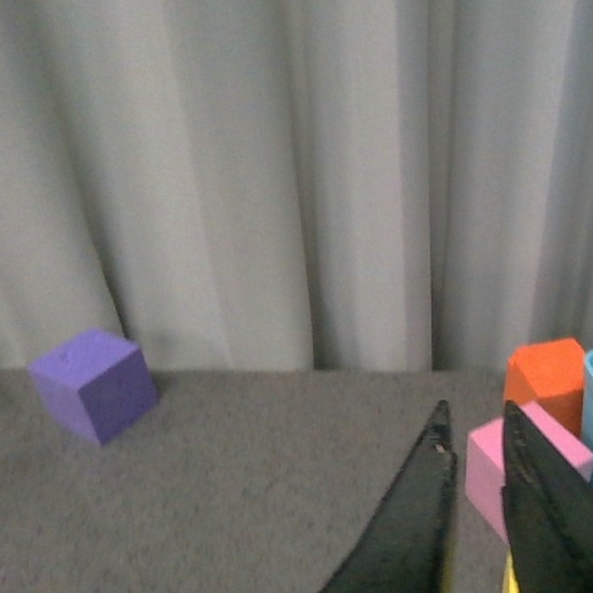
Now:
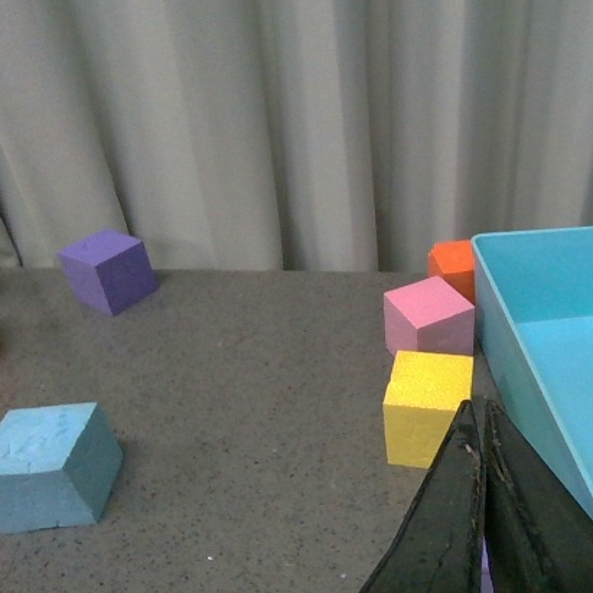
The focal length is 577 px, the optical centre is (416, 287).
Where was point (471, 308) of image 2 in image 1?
[589, 455]
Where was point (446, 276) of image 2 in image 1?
[543, 401]
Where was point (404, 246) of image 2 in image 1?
[461, 334]
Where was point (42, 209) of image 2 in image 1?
[10, 304]
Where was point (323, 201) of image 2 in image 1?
[369, 288]
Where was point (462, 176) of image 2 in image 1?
[543, 257]
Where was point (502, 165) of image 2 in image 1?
[584, 237]
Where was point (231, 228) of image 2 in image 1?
[252, 323]
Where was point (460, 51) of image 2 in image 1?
[555, 106]
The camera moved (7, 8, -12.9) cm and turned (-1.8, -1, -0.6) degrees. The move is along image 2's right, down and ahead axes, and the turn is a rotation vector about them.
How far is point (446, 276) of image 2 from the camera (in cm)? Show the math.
Match in image 1: (543, 401)
Lens distortion: small
With the camera's turn undone = (543, 401) rotated by (1.8, 1, 0.6) degrees = (552, 384)
Disparity in y = 384 - 276 = 108 px
Pixels from centre = 384 - 287 = 97 px
Depth = (focal length * move down - pixels from centre * move ahead) / disparity = (577 * 8 - 97 * (-12.9)) / 108 = (4616 - (-1251.3)) / 108 = 5867.3 / 108 = 54.3 cm
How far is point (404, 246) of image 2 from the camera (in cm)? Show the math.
Match in image 1: (461, 334)
Lens distortion: small
With the camera's turn undone = (461, 334) rotated by (1.8, 1, 0.6) degrees = (471, 316)
Disparity in y = 316 - 246 = 70 px
Pixels from centre = 316 - 287 = 29 px
Depth = (focal length * move down - pixels from centre * move ahead) / disparity = (577 * 8 - 29 * (-12.9)) / 70 = (4616 - (-374.1)) / 70 = 4990.1 / 70 = 71.3 cm
